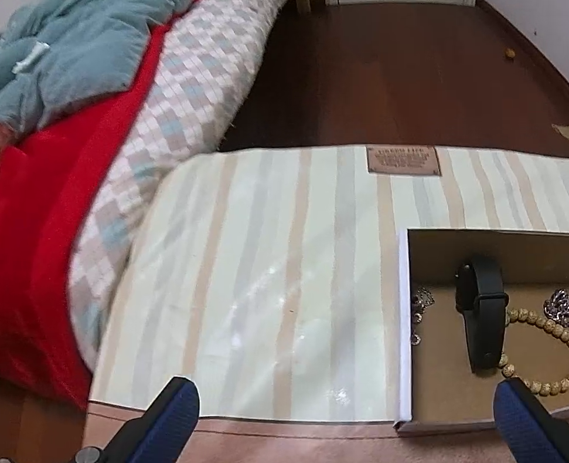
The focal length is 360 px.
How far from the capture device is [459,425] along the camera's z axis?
161 mm

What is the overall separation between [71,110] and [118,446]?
1.967 feet

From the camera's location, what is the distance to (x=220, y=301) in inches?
11.63

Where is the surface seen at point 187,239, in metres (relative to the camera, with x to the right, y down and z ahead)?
(-0.095, 0.006, 0.343)

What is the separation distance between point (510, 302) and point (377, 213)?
0.140 m

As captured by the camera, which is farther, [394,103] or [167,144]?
[394,103]

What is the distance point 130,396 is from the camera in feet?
0.851

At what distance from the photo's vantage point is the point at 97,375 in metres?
0.277

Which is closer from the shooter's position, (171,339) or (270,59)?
(171,339)

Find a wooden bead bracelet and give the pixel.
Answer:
[545, 351]

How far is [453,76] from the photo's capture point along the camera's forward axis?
121.7 centimetres

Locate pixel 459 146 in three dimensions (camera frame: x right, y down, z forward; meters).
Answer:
(0.517, -0.272, 0.980)

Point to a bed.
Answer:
[48,122]

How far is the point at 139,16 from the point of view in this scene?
1.848ft

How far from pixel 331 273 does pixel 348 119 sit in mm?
951

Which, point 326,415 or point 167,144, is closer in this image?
point 326,415

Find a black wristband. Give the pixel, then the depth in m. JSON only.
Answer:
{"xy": [481, 314], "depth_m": 0.197}

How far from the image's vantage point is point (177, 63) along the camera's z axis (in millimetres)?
555

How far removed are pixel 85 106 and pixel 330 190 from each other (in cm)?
44.1

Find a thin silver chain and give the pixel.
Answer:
(419, 305)

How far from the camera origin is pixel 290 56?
4.911 ft
